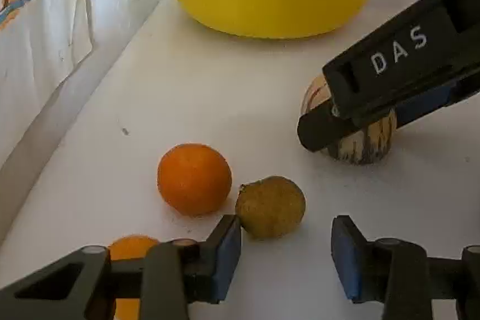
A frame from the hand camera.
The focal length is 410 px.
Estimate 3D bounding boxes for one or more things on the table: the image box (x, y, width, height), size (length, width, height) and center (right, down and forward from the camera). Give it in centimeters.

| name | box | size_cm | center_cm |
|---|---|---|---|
| brown round fruit | [236, 176, 70, 63] | [2.6, 1.5, 2.7] | [1.2, 2.3, 16.5] |
| orange fruit | [157, 143, 75, 73] | [3.1, 2.2, 2.4] | [-1.9, 1.2, 17.9] |

